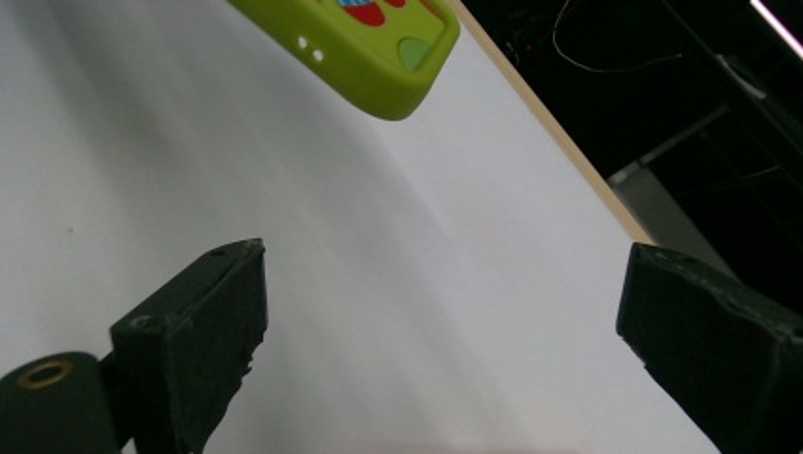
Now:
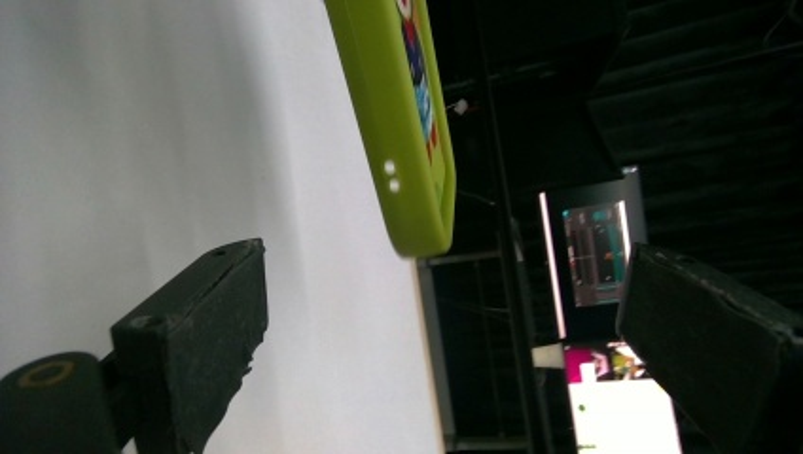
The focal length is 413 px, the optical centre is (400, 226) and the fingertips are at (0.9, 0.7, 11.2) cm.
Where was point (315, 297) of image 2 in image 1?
[463, 238]
